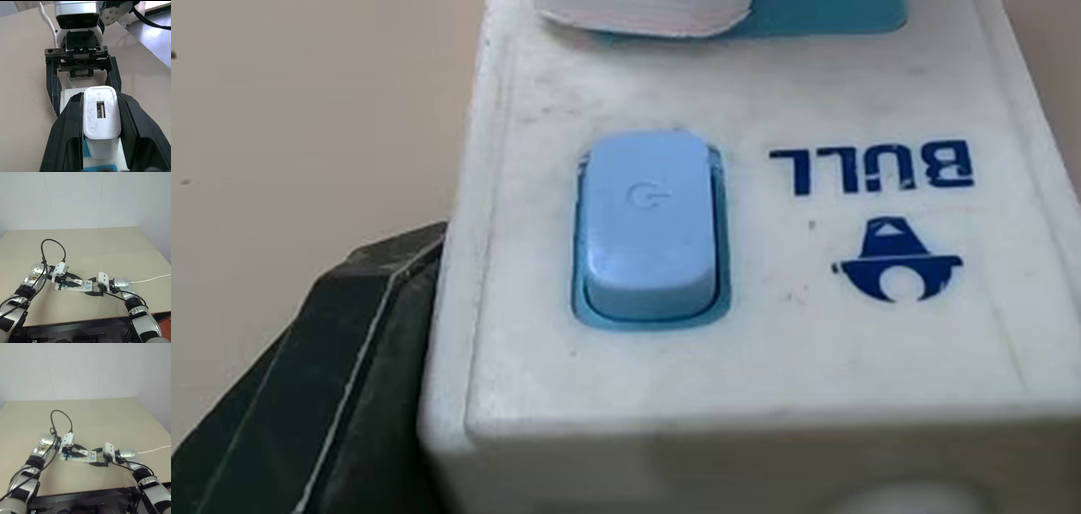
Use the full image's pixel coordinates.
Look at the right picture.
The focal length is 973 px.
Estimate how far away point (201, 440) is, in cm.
6.4
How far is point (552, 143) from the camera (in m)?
0.085
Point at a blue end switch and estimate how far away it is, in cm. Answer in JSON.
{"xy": [648, 225], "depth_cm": 7.7}
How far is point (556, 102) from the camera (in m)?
0.089
